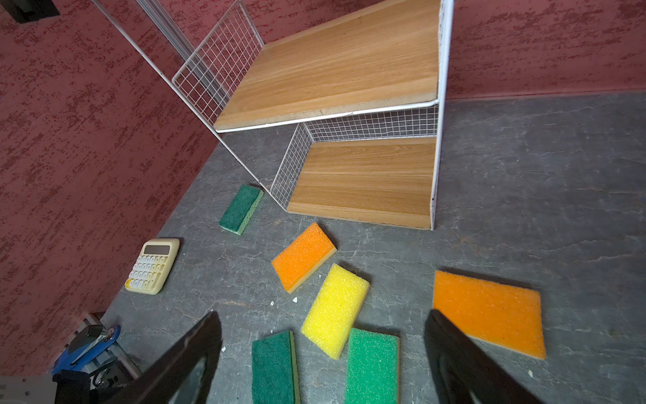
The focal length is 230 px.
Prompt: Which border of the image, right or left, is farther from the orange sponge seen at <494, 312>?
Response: Left

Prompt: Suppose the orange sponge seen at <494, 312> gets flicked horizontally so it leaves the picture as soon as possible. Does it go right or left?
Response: Right

